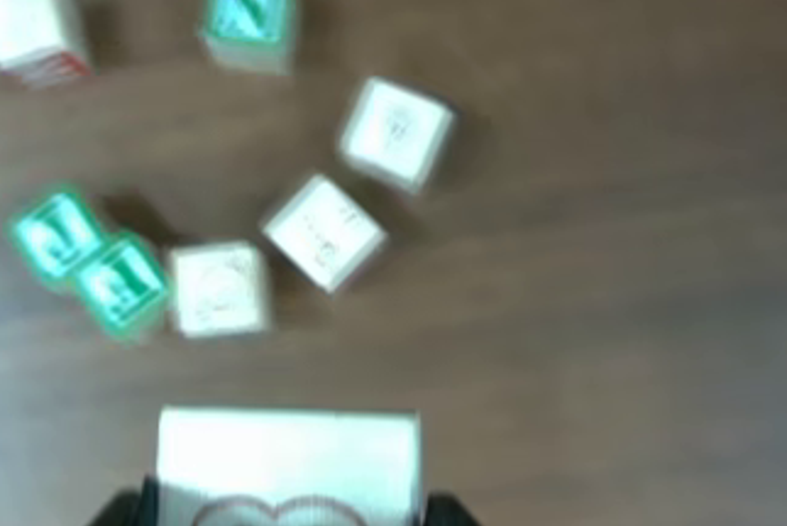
the green-lettered block at <59, 233> distance from the plain-faced block at <223, 307>: 6.8 cm.
the plain-faced block at <223, 307> width: 3.4 cm.
the green-lettered block at <59, 233> width: 3.1 cm.
depth at the plain-faced block at <223, 307>: 28.6 cm.
